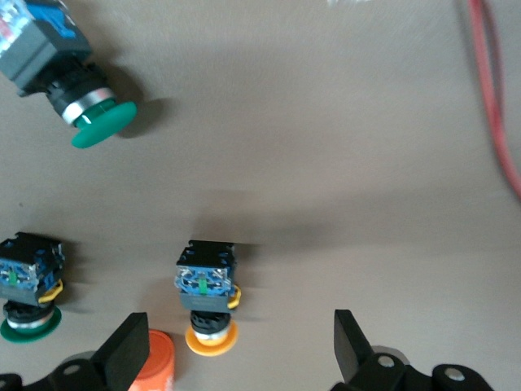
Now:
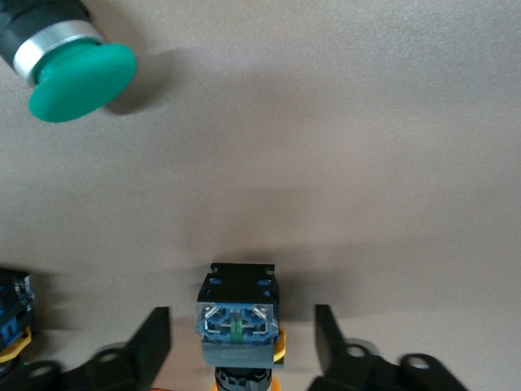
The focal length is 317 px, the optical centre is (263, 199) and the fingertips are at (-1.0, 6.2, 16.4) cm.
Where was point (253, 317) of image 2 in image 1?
[213, 277]
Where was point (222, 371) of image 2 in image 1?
[194, 313]
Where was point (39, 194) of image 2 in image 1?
[69, 187]
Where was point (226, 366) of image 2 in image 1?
[196, 310]
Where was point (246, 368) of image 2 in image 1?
[209, 312]
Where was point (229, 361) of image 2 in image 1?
[198, 306]
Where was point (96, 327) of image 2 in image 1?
[108, 281]
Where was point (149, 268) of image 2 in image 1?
[146, 241]
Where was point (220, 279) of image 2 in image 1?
[193, 251]
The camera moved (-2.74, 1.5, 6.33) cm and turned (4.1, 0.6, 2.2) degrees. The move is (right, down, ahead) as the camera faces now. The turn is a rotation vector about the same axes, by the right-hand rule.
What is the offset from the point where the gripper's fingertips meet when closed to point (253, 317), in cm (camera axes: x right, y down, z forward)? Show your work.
In image 1: (213, 277)
Lens distortion: small
Corrected for the turn = (213, 277) rotated by (-4.1, -0.6, -2.2) degrees = (212, 304)
Parallax in x = 212 - 253 = -41 px
Pixels from centre = 212 - 263 = -51 px
Depth = (focal length · move right - pixels from centre · move ahead) / parallax = (317 · (-2.74) - (-51) · 6.33) / (-41) = (-868.58 - (-322.83)) / (-41) = -545.75 / (-41) = 13.3 cm
Right of the camera = (x - centre x) · depth / focal length = (253 - 263) · 13.3 / 317 = -0.4 cm
Down from the camera = (y - centre y) · depth / focal length = (317 - 199) · 13.3 / 317 = 5.0 cm
Offset = (right, down, depth) - fingertips = (-0.4, 5.0, 13.3) - (-1.0, 6.2, 16.4) = (0.6, -1.2, -3.1) cm
Would closing now pinch that exact spot? maybe
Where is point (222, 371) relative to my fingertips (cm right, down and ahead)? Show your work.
In image 1: (194, 313)
Lens distortion: small
Corrected for the turn = (194, 313) rotated by (-4.1, -0.6, -2.2) degrees = (193, 342)
Parallax in x = 193 - 222 = -29 px
Pixels from centre = 193 - 263 = -70 px
Depth = (focal length · move right - pixels from centre · move ahead) / parallax = (317 · (-2.74) - (-70) · 6.33) / (-29) = (-868.58 - (-443.1)) / (-29) = -425.48 / (-29) = 14.7 cm
Right of the camera = (x - centre x) · depth / focal length = (222 - 263) · 14.7 / 317 = -1.9 cm
Down from the camera = (y - centre y) · depth / focal length = (371 - 199) · 14.7 / 317 = 8.0 cm
Offset = (right, down, depth) - fingertips = (-1.9, 8.0, 14.7) - (-1.0, 6.2, 16.4) = (-0.9, 1.8, -1.7) cm
Would closing now pinch that exact spot? maybe
